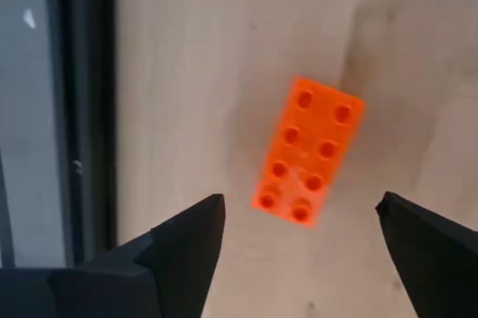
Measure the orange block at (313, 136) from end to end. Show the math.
True span ≈ 5.6 cm
Opposite edges: (282, 218), (332, 88)
Span in the image = √((332 - 282)² + (218 - 88)²) = 139 px
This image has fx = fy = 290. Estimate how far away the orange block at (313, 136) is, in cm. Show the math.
Depth = focal length × true span / span in the image = 290 × 5.6 / 139 = 11.7 cm
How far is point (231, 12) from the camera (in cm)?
12.1
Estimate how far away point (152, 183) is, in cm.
14.8
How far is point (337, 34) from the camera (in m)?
0.118
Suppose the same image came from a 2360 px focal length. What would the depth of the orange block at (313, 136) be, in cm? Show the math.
Depth = focal length × true span / span in the image = 2360 × 5.6 / 139 = 95.1 cm
